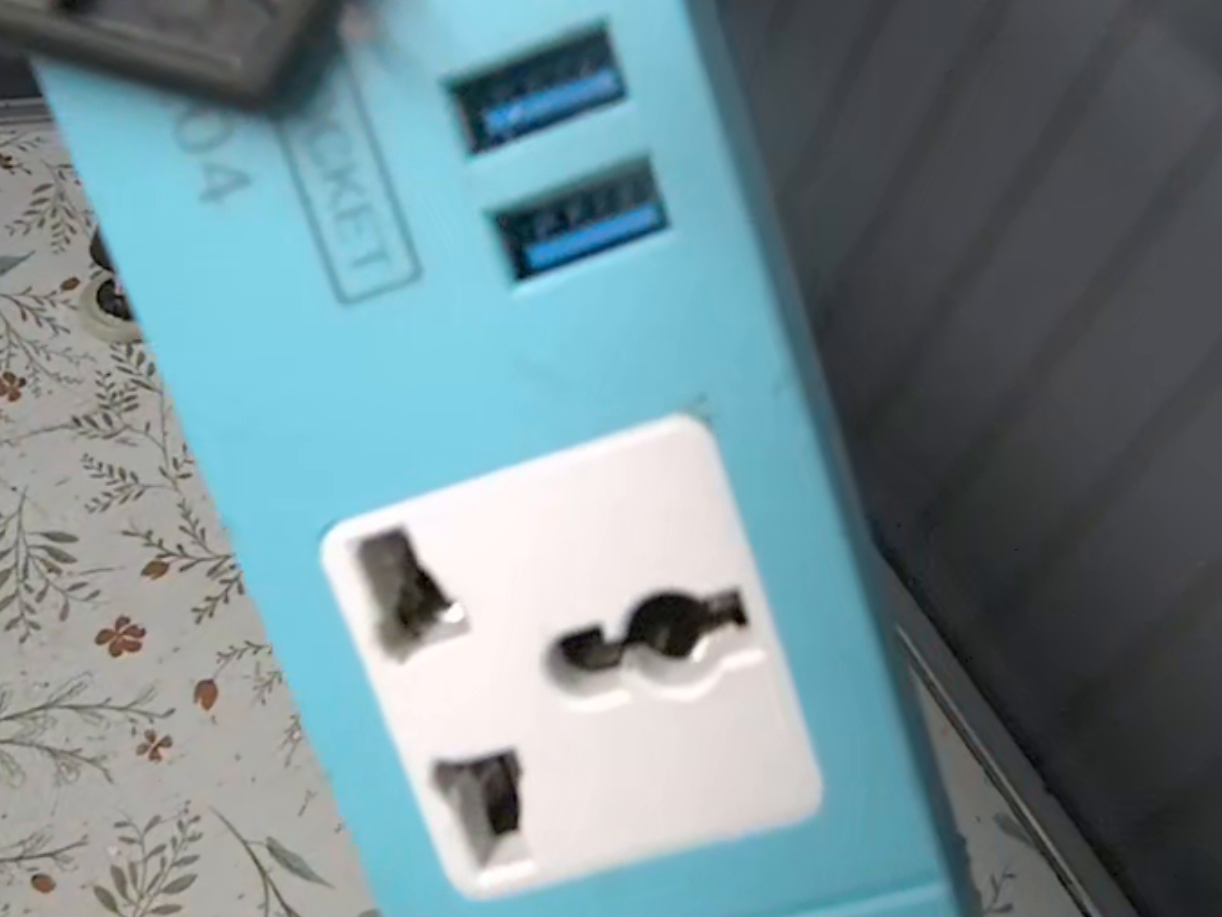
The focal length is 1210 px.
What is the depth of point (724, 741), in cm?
10.1
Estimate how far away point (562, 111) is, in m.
0.093
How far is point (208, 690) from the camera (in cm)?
47.0
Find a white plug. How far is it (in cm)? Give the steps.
Pixel: (555, 594)
Endpoints: (509, 468), (633, 861)
Size in pixels = sqrt((633 - 509)^2 + (861 - 468)^2) = 412 px
Real size ≈ 3.4 cm
Depth = focal length * real size / size in pixels = 1210 * 3.4 / 412 = 10.0 cm
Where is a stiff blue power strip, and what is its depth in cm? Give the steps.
Pixel: (446, 271)
Endpoints: (259, 606), (833, 427)
Size in pixels = sqrt((833 - 259)^2 + (606 - 427)^2) = 601 px
Real size ≈ 5.0 cm
Depth = focal length * real size / size in pixels = 1210 * 5.0 / 601 = 10.1 cm
